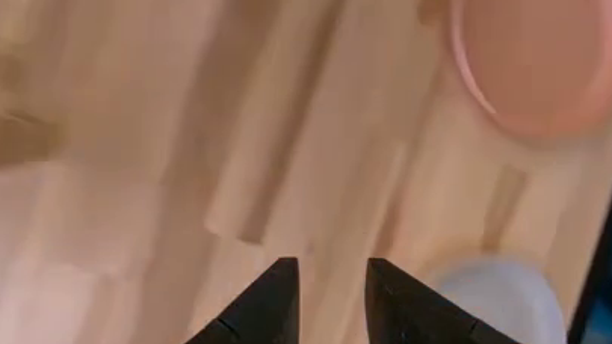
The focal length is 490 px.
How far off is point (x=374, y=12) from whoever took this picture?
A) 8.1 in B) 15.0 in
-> B
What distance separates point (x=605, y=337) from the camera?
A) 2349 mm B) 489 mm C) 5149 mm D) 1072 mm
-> B
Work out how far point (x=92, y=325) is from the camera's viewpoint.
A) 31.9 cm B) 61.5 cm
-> A
